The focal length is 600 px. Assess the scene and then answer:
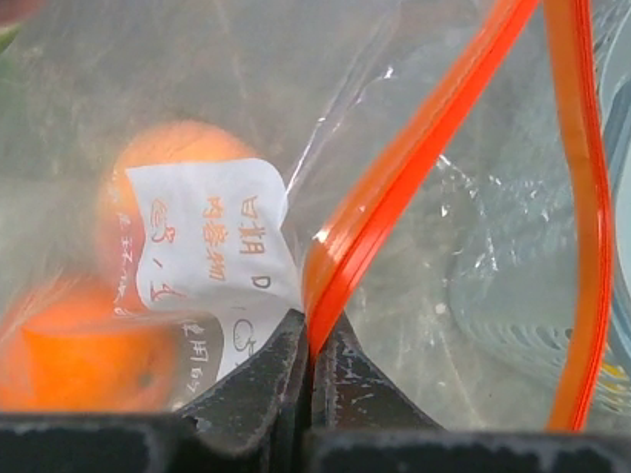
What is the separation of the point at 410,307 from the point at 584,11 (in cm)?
23.4

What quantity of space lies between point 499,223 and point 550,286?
8.1 centimetres

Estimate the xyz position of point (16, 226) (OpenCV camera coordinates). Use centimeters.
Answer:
(-15.3, -0.5, 31.5)

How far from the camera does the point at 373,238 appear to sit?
0.121 meters

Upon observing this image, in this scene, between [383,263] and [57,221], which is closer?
[57,221]

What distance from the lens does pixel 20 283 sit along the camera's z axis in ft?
1.013

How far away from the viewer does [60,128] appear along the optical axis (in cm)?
33.2

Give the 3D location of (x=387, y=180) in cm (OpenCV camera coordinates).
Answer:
(1.5, -1.2, 12.5)

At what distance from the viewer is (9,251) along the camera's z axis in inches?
12.26

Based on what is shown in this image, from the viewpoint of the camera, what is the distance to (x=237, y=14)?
37.7 cm

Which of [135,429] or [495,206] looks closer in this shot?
[135,429]

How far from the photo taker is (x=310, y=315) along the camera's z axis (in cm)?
12.0

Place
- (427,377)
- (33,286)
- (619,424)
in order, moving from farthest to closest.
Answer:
(619,424)
(427,377)
(33,286)

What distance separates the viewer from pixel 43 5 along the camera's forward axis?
300 millimetres

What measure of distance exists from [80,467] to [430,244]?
0.355 m

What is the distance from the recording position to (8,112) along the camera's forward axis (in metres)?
0.317

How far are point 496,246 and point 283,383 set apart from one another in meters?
0.286

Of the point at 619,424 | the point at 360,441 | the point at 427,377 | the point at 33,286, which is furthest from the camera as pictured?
the point at 619,424

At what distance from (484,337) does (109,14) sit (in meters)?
0.287

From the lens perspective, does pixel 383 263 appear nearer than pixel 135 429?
No

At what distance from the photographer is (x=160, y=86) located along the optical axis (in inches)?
13.76

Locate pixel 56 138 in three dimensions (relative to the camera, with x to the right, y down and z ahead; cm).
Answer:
(-14.0, -5.3, 33.1)

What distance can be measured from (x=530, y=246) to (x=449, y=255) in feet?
0.240
